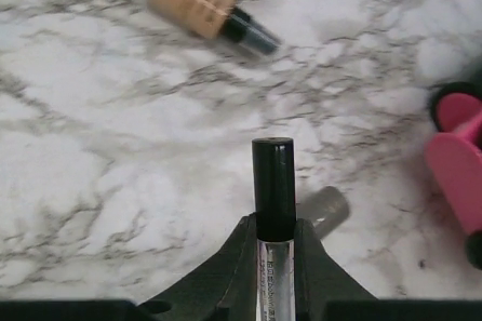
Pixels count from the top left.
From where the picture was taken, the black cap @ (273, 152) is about 138 mm away.
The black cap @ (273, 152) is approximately 13 mm in width.
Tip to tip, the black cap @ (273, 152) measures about 35 mm.
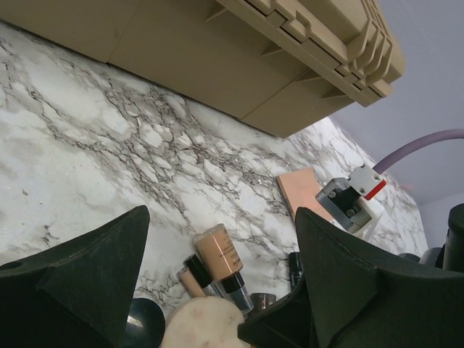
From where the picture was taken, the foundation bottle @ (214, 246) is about 299 mm away.
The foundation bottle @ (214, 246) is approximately 34 mm in width.
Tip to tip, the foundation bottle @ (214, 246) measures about 96 mm.
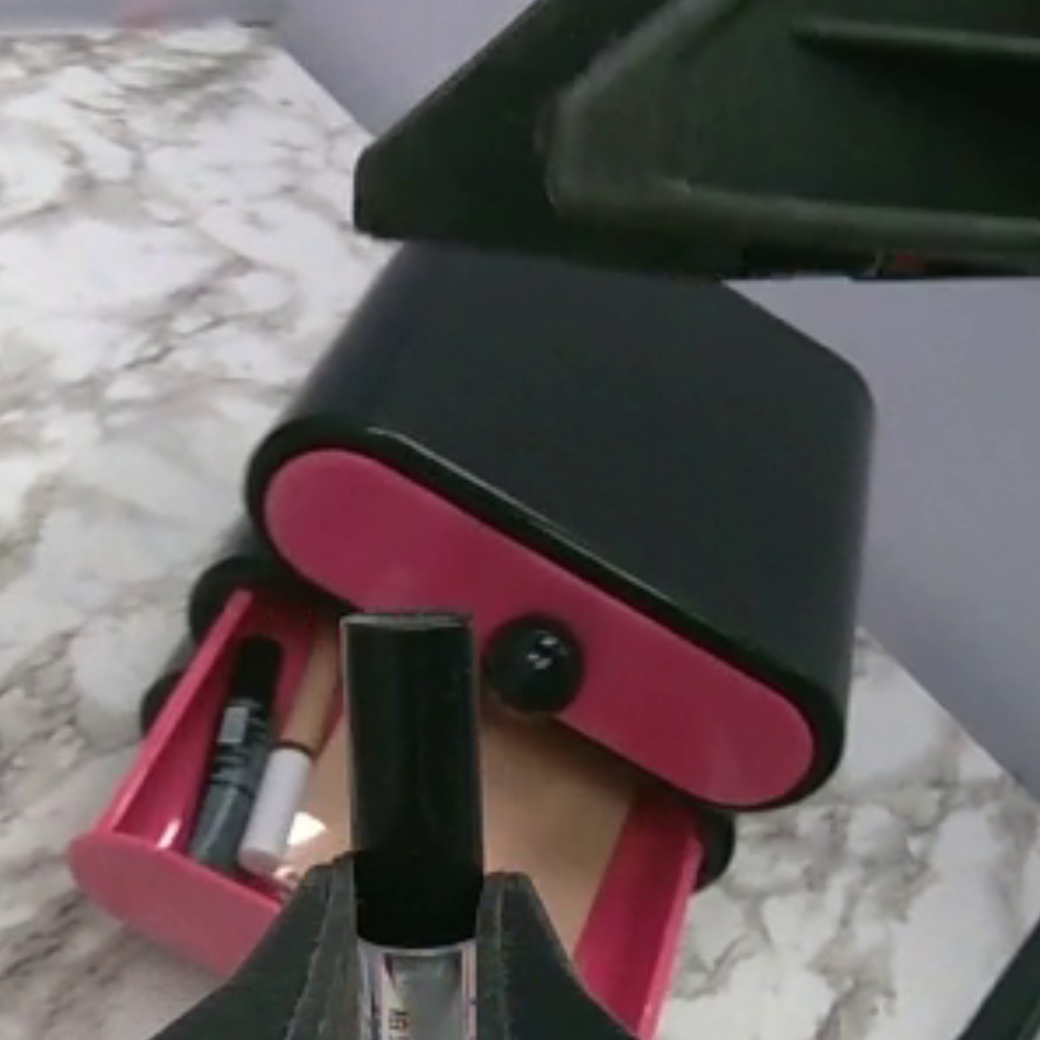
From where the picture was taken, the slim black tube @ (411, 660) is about 140 mm away.
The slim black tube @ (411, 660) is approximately 13 mm in width.
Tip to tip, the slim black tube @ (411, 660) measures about 35 mm.
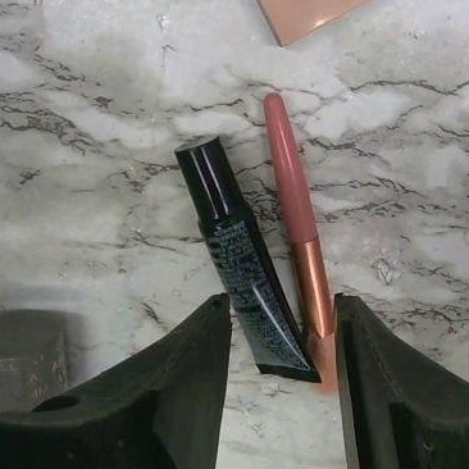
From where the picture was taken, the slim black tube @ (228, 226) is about 162 mm away.
